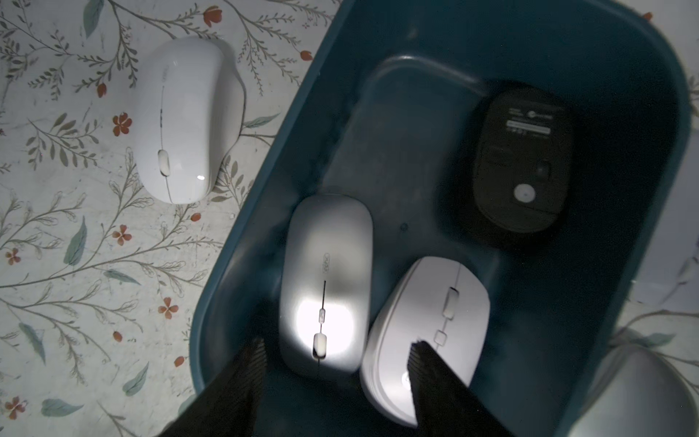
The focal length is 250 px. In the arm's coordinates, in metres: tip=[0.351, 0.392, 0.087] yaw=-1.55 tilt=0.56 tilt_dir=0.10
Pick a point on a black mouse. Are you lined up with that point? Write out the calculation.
Black mouse: at (524, 159)
Spot straight below the gripper: (345, 315)
Gap right in the picture ≈ 0.101 m
Gap up in the picture ≈ 0.085 m
Picture right, in the arm's axes = (cos(yaw), sin(yaw)) = (cos(-1.55), sin(-1.55)) = (0.021, -1.000)
Picture up, in the arm's axes = (-sin(yaw), cos(yaw)) = (1.000, 0.021)
Move = gap right × picture right + gap up × picture up = 0.101 × (0.021, -1.000) + 0.085 × (1.000, 0.021) = (0.087, -0.099) m
Goal = tip + move = (0.351, 0.392) + (0.087, -0.099) = (0.438, 0.293) m
Length of the move = √(0.087² + (-0.099)²) = 0.132 m
Lined up (within 0.02 m)? 0.132 ≥ 0.02, so no
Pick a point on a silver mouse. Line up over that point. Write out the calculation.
Silver mouse: at (326, 279)
Spot straight below the gripper: (345, 315)
Gap right in the picture ≈ -0.012 m
Gap up in the picture ≈ 0.019 m
Picture right, in the arm's axes = (cos(yaw), sin(yaw)) = (cos(-1.55), sin(-1.55)) = (0.021, -1.000)
Picture up, in the arm's axes = (-sin(yaw), cos(yaw)) = (1.000, 0.021)
Move = gap right × picture right + gap up × picture up = -0.012 × (0.021, -1.000) + 0.019 × (1.000, 0.021) = (0.019, 0.012) m
Goal = tip + move = (0.351, 0.392) + (0.019, 0.012) = (0.370, 0.404) m
Length of the move = √(0.019² + 0.012²) = 0.022 m
Already lined up (within 0.02 m)? 0.022 ≥ 0.02, so no
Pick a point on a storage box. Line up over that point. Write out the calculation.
Storage box: at (623, 56)
Spot straight below the gripper: (345, 315)
Gap right in the picture ≈ 0.133 m
Gap up in the picture ≈ 0.124 m
Picture right, in the arm's axes = (cos(yaw), sin(yaw)) = (cos(-1.55), sin(-1.55)) = (0.021, -1.000)
Picture up, in the arm's axes = (-sin(yaw), cos(yaw)) = (1.000, 0.021)
Move = gap right × picture right + gap up × picture up = 0.133 × (0.021, -1.000) + 0.124 × (1.000, 0.021) = (0.127, -0.130) m
Goal = tip + move = (0.351, 0.392) + (0.127, -0.130) = (0.478, 0.262) m
Length of the move = √(0.127² + (-0.130)²) = 0.182 m
Already lined up (within 0.02 m)? 0.182 ≥ 0.02, so no
